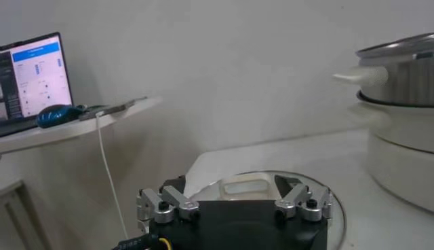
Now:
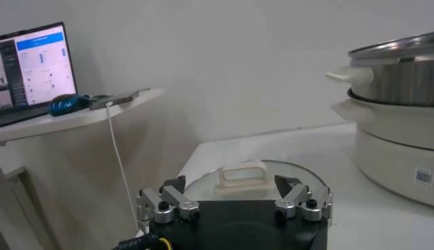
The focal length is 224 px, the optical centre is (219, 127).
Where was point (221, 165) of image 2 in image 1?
[222, 177]
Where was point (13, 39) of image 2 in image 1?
[9, 51]
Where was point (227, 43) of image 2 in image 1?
[226, 49]
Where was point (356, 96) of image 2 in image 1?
[367, 98]
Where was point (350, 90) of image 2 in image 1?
[360, 92]
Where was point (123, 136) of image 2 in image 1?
[122, 147]
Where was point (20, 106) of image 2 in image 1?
[15, 119]
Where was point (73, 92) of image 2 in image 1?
[69, 102]
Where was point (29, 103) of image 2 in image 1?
[24, 115]
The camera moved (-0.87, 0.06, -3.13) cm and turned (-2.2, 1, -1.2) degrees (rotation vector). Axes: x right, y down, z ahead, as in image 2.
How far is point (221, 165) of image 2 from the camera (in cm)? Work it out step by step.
In image 1: (222, 177)
Lens distortion: small
With the camera's turn undone = (222, 177) rotated by (2.2, -1, 1.2) degrees = (217, 168)
Disparity in x = 217 - 221 = -4 px, too small to triangulate
Depth by eye: about 56.7 cm
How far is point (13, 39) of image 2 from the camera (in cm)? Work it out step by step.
In image 1: (9, 51)
Lens distortion: small
With the camera's turn undone = (9, 51) rotated by (2.2, -1, 1.2) degrees = (0, 35)
Disparity in x = 0 - 13 = -13 px
Pixels from centre = 0 - 219 = -219 px
Depth = (focal length * move right - pixels from centre * move ahead) / disparity = (224 * (-0.87) - (-219) * (-3.13)) / (-13) = (-194.88 - 685.47) / (-13) = -880.35 / (-13) = 67.7 cm
